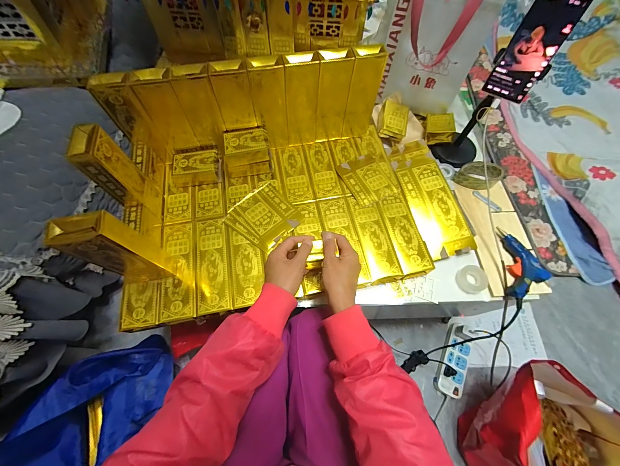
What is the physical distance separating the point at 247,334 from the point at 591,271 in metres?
1.16

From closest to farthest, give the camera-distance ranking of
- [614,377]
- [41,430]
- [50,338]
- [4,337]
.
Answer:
1. [4,337]
2. [50,338]
3. [41,430]
4. [614,377]

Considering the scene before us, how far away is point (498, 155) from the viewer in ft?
3.55

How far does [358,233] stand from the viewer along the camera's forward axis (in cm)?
53.9

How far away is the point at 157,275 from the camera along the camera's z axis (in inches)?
19.74

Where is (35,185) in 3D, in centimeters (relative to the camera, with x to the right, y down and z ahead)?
(-62.7, -10.8, 60.1)

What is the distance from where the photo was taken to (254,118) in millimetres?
545

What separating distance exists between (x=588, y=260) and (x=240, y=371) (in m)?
1.17

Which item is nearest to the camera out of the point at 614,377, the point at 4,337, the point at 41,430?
the point at 4,337

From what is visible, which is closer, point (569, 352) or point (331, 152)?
point (331, 152)

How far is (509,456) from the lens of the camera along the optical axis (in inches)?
21.84

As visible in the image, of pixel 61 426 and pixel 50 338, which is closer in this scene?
pixel 50 338

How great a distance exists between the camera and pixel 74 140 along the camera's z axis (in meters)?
0.39

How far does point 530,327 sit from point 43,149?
1461 millimetres

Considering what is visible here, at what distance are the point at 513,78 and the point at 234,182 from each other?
1.850 feet

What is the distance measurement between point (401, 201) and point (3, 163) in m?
0.89

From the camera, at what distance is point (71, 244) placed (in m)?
0.33

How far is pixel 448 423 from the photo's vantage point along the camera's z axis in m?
0.75

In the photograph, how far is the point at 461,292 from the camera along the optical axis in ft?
1.72

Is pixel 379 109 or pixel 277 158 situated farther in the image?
pixel 379 109

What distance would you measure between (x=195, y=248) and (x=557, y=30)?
716 mm

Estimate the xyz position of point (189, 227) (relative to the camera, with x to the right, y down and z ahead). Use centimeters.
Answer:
(-25.2, -1.2, 54.8)

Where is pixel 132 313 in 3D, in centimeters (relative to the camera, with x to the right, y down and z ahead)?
(-32.4, 14.6, 47.8)
